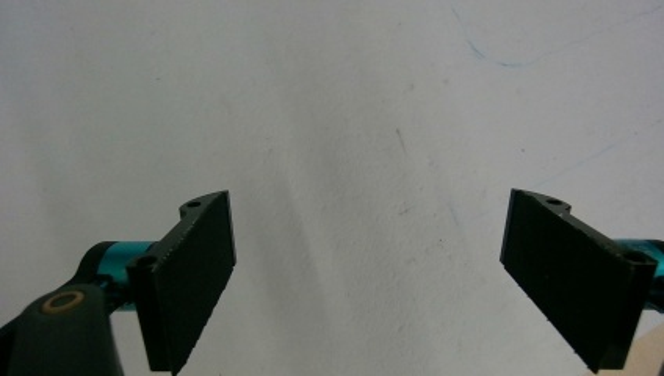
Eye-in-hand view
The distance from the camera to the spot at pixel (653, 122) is 22.8 cm.
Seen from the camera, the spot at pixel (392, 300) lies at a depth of 18.9 cm.
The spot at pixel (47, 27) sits 15.6 cm from the camera.
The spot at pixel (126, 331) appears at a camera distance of 16.3 cm.
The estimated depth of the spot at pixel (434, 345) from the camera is 19.4 cm.
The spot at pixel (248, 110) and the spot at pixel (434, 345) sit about 16.6 cm from each other.
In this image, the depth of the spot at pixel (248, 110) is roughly 17.5 cm.
